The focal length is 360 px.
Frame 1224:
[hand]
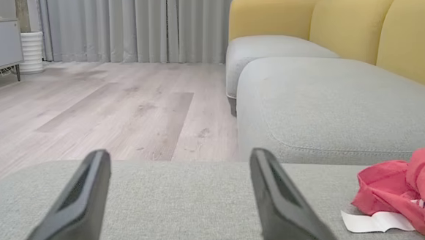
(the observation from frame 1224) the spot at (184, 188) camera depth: 0.4 m
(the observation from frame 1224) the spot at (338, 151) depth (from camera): 0.7 m
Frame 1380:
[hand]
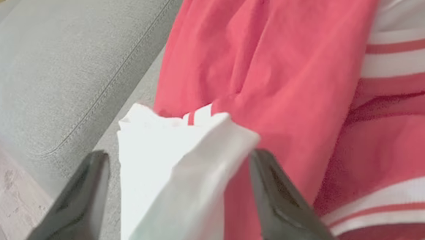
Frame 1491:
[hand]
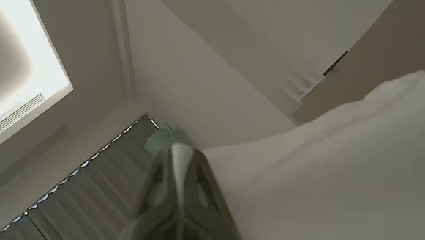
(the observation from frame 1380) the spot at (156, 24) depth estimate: 0.5 m
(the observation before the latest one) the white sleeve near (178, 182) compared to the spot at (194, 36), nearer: the white sleeve near (178, 182)
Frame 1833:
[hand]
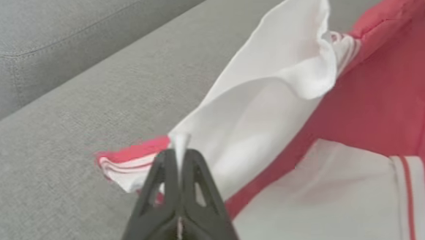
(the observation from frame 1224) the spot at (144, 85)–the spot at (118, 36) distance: 1.3 m
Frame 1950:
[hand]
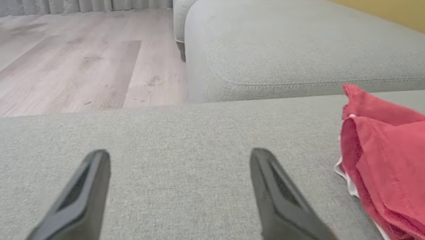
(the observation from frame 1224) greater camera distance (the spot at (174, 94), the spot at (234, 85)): the spot at (174, 94)
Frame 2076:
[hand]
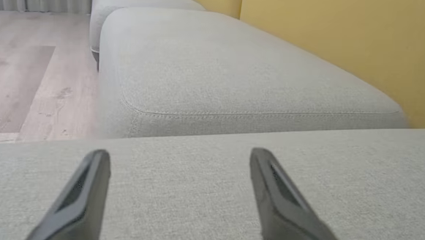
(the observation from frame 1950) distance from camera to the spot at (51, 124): 0.4 m
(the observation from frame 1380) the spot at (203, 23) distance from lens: 0.2 m
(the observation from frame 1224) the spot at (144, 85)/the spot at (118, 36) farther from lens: the spot at (118, 36)
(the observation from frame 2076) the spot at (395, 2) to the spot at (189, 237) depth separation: 0.6 m
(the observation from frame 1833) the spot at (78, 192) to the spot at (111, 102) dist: 0.1 m
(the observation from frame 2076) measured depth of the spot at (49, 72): 1.7 m
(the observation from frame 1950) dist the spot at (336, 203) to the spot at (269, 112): 0.2 m
